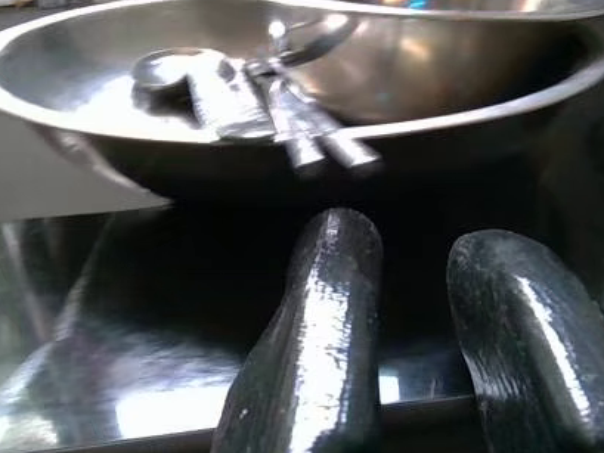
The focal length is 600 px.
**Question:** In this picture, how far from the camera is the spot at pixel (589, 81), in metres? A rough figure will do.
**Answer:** 0.14

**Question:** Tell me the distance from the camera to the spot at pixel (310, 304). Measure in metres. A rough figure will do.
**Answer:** 0.07

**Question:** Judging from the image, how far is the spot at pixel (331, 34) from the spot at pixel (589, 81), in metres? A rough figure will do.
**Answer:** 0.08

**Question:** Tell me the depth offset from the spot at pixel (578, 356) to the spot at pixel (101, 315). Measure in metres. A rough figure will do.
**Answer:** 0.07

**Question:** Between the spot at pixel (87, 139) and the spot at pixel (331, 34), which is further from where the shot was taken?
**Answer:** spot at pixel (331, 34)

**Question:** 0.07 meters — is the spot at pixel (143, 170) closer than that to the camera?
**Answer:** nope

